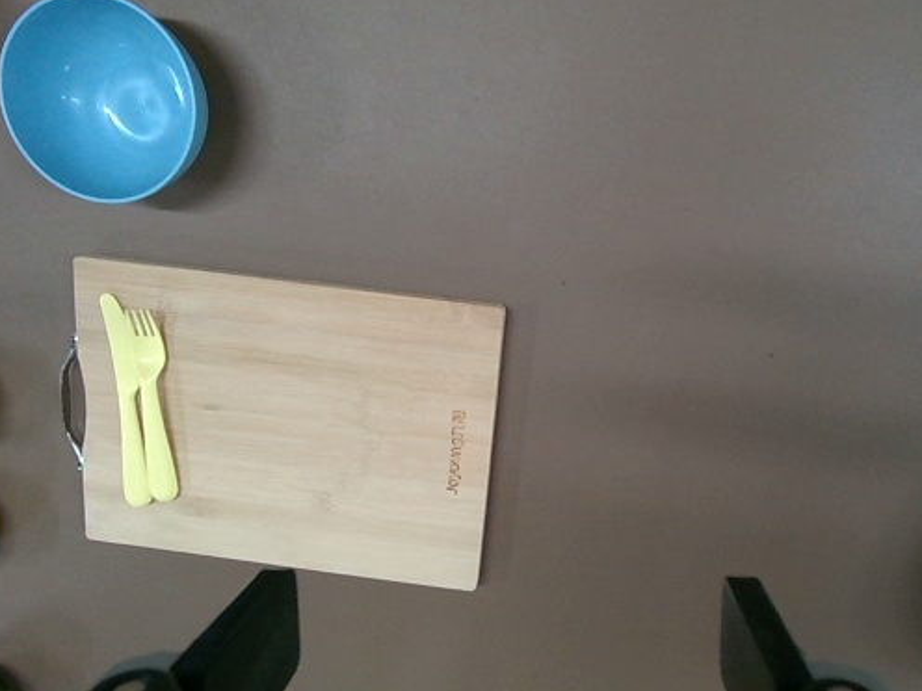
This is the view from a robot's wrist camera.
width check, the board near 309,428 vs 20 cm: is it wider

yes

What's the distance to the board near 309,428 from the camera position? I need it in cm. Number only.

56.3

